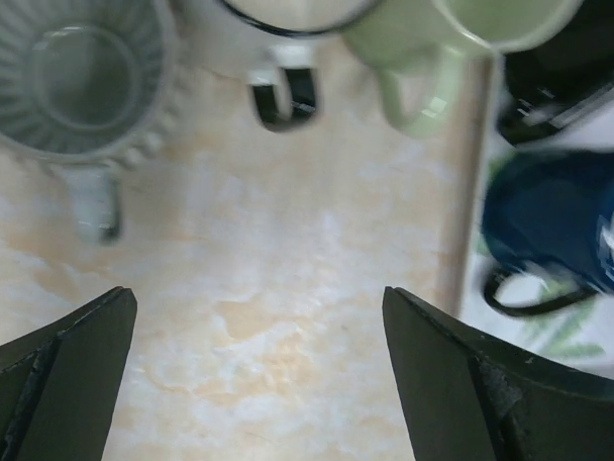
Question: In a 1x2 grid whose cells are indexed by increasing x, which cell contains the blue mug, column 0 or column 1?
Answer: column 1

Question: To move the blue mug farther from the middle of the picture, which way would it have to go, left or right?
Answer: right

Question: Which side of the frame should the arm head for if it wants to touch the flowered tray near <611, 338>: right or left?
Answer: right

